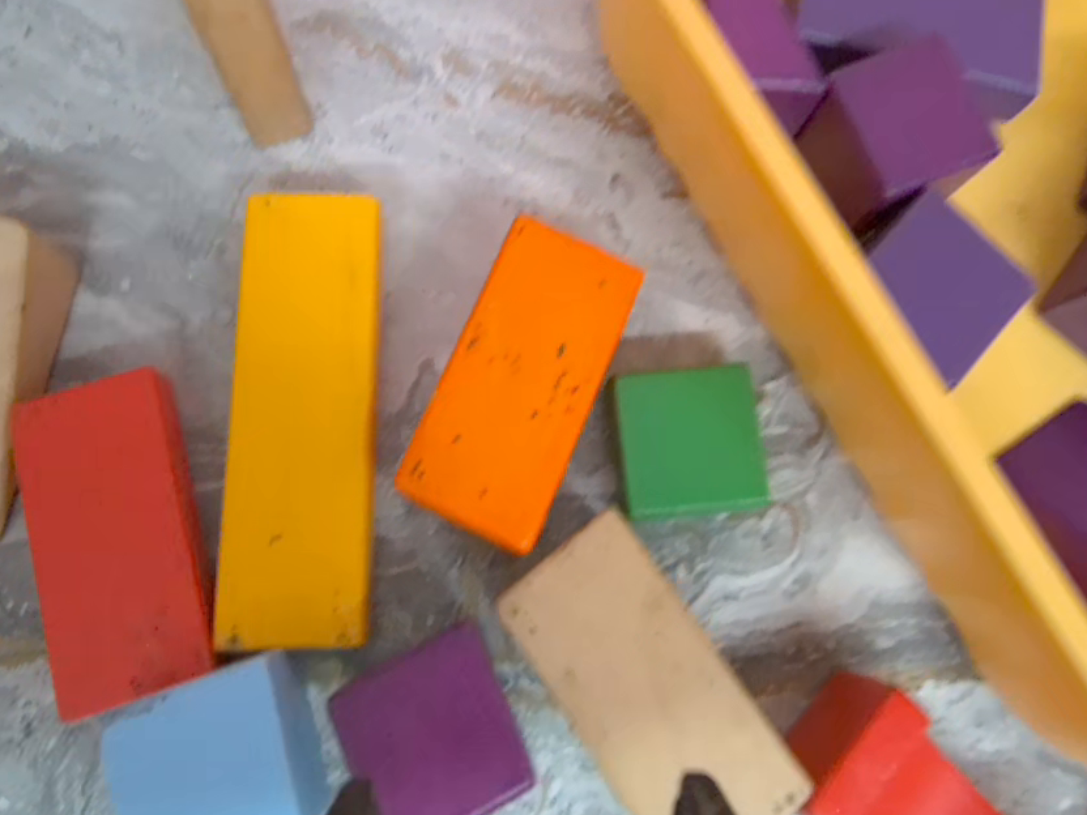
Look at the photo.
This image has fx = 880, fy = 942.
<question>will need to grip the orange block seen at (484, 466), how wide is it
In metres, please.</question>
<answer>0.029 metres</answer>
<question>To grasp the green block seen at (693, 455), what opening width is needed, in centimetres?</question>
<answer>About 3.0 centimetres.</answer>
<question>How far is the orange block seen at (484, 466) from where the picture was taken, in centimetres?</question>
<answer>About 16.9 centimetres from the camera.</answer>
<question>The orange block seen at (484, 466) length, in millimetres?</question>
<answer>Looks like 58 millimetres.</answer>
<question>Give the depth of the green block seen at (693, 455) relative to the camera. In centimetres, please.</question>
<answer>The green block seen at (693, 455) sits about 18.6 centimetres away.</answer>
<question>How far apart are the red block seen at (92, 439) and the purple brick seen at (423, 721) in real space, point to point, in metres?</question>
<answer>About 0.086 metres apart.</answer>
